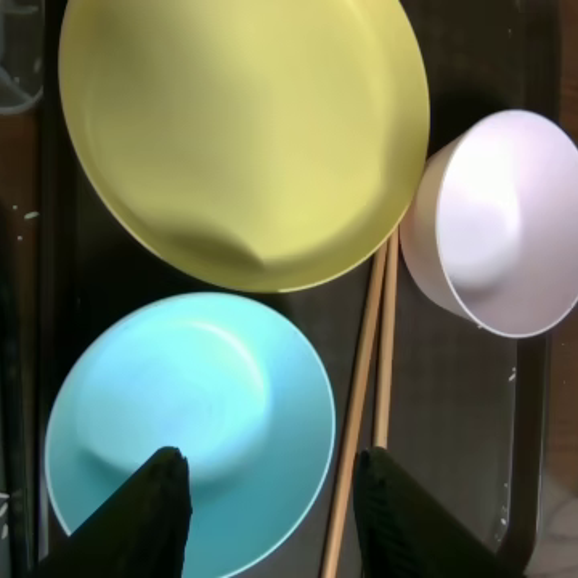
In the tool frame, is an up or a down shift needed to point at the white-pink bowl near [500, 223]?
The gripper should go down.
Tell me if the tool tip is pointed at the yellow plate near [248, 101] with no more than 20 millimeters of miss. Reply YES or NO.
NO
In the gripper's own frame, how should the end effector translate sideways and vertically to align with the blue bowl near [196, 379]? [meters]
Go 0.033 meters left and 0.077 meters down.
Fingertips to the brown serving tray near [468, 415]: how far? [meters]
Roughly 0.267 meters.
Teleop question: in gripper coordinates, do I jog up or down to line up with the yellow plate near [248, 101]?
Shift up.
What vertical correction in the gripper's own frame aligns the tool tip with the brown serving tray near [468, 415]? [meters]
It's 0.142 meters down in the gripper's frame.
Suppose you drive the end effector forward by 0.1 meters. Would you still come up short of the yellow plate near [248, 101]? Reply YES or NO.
YES
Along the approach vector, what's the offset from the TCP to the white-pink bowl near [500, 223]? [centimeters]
Something like 23.6 centimeters.
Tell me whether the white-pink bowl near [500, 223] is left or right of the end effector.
My answer: right.
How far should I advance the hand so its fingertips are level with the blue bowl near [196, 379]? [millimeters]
135 millimeters ahead.
